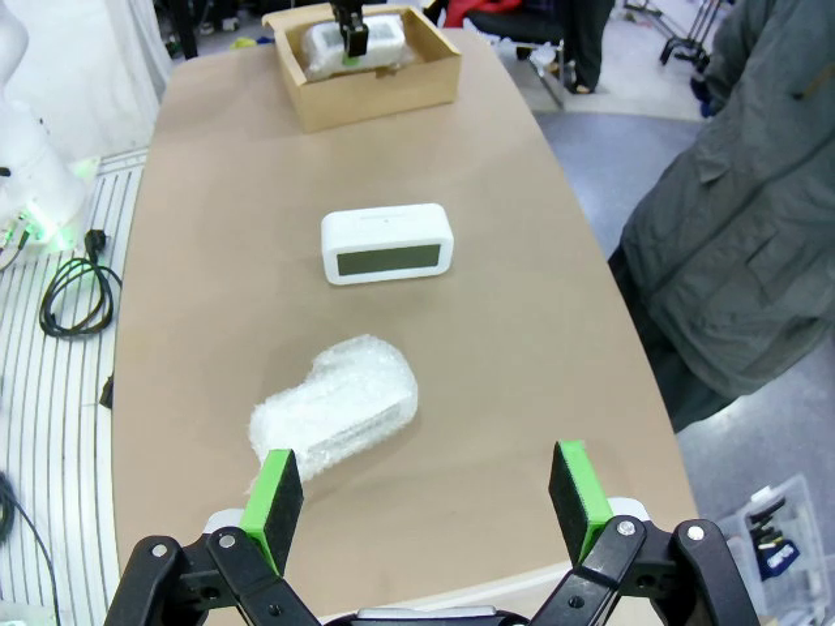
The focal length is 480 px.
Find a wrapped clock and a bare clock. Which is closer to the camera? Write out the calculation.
Wrapped clock: at (337, 408), depth ≈ 37.7 cm
Bare clock: at (388, 243), depth ≈ 47.0 cm
Compare the depths: 37.7 < 47.0
Closer to the camera: wrapped clock
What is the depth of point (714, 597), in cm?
6.6
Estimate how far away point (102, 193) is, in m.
0.739
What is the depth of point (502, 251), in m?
0.560
